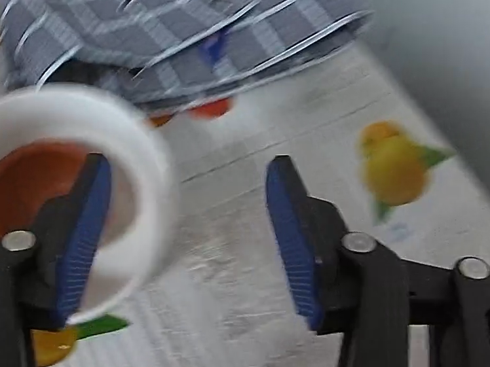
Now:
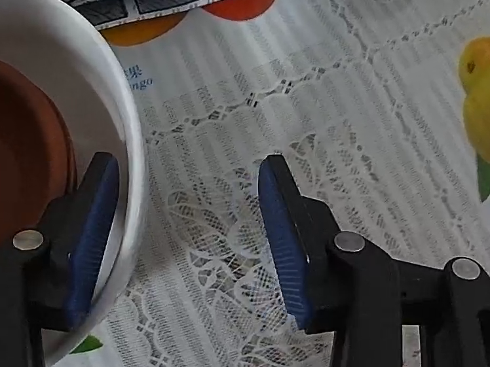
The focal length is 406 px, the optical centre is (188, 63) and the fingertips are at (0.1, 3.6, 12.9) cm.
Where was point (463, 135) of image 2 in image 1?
[361, 188]
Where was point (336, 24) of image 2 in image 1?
[274, 118]
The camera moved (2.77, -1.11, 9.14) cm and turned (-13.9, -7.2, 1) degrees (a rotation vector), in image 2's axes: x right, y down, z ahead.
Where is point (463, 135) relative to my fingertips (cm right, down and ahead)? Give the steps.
Same point in image 1: (361, 188)
Lens distortion: too large to triangulate
Depth by eye ≈ 14.1 cm
Right of the camera ≈ 11.6 cm
Down from the camera ≈ 3.1 cm
Offset = (right, down, depth) - fingertips = (11.6, 3.1, 14.1) - (0.1, 3.6, 12.9) = (11.5, -0.5, 1.2) cm
If I closed now, would that point be between the fingertips? no
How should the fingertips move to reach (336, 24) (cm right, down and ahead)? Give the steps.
Same point in image 1: (274, 118)
Lens distortion: small
Without the rotation = (274, 118) rotated by (13.9, 7.2, -1) degrees = (329, 17)
Shift in x = 329 - 336 = -7 px, too small to triangulate
Depth by eye ≈ 17.0 cm
Right of the camera ≈ 6.5 cm
Down from the camera ≈ -1.7 cm
Offset = (right, down, depth) - fingertips = (6.5, -1.7, 17.0) - (0.1, 3.6, 12.9) = (6.4, -5.3, 4.1) cm
If I closed now, would that point be between the fingertips? no
